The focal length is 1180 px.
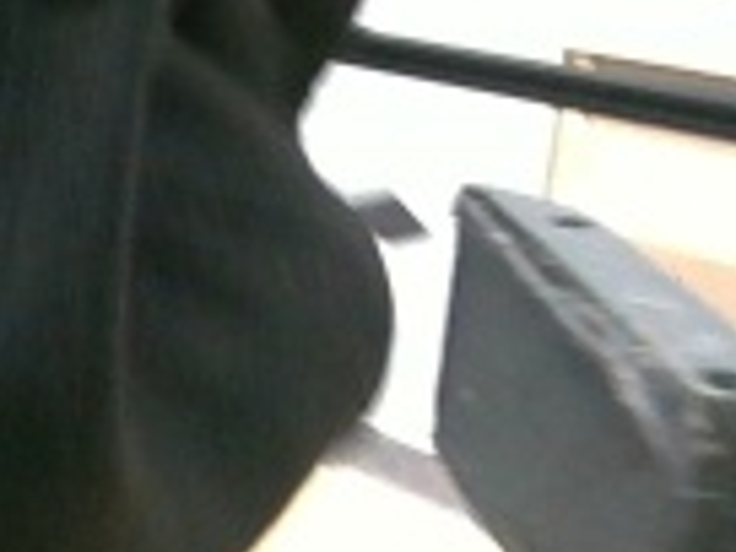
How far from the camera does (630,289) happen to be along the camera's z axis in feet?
0.293

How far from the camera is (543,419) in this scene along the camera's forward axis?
0.300ft

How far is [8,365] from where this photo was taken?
0.146 meters

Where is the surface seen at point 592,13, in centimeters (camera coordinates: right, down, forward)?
(26.2, -32.3, 152.9)

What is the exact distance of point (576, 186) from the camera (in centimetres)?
156.2

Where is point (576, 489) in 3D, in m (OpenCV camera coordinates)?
(0.013, 0.015, 0.088)

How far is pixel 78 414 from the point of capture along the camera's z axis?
150 mm

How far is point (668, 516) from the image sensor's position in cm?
7.9

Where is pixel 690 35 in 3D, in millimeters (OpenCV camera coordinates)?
(354, -278, 1460)

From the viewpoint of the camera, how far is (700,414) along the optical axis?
77mm

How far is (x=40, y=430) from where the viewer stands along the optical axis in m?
0.148

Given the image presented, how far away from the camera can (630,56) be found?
1.455 meters
